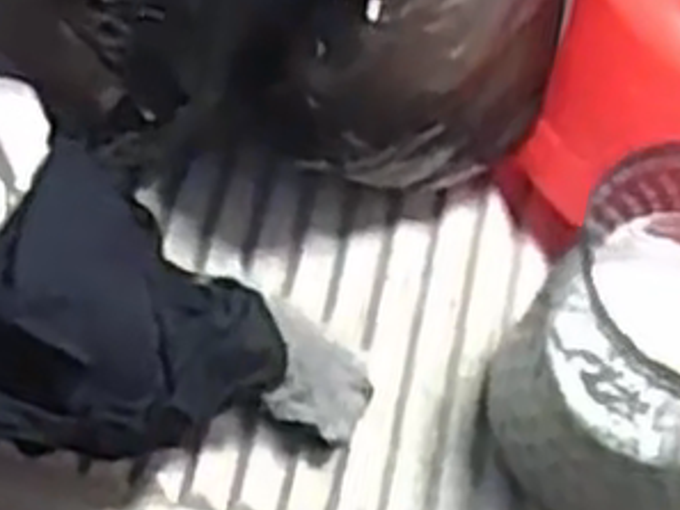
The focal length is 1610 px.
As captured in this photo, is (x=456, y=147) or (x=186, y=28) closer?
(x=186, y=28)

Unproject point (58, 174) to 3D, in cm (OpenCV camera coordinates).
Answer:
(-9.9, -2.8, 56.4)

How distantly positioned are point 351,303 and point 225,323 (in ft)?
0.332

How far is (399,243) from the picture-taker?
26.72 inches

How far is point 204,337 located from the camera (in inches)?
22.34

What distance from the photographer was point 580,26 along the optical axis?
0.637m

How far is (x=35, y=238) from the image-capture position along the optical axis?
54.4cm

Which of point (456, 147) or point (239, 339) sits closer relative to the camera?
point (239, 339)

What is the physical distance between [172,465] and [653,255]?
201 millimetres

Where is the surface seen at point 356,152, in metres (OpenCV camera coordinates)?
(0.006, -0.039, 0.601)

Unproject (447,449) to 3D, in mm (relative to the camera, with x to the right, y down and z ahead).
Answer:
(42, 76, 635)

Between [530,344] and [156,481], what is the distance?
14.9 cm

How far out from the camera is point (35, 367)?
21.08 inches

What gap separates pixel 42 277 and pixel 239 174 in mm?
142

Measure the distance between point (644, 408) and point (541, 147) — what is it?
0.141 m

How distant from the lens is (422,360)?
2.135 ft

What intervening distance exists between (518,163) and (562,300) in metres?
0.094

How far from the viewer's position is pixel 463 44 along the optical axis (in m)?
0.586

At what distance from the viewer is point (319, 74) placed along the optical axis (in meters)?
0.591

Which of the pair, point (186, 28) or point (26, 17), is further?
point (26, 17)

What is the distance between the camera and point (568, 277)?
593 mm
